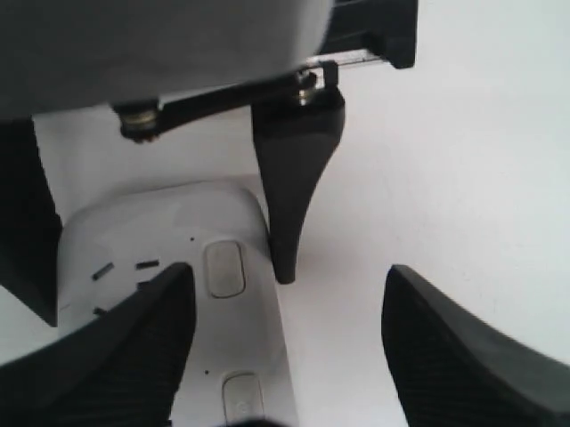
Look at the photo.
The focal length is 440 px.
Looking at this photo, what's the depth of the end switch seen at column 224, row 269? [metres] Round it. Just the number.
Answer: 0.15
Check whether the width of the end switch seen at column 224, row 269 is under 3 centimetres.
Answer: yes
